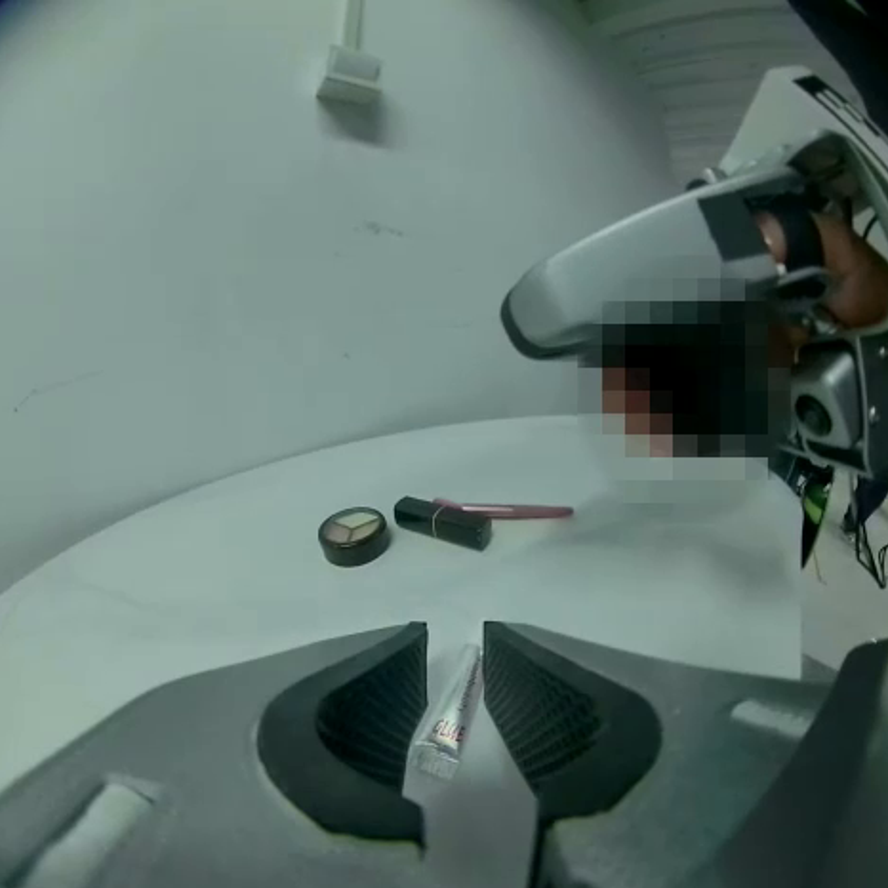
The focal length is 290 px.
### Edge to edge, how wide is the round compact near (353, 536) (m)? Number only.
0.045

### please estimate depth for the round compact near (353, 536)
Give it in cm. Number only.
18.8

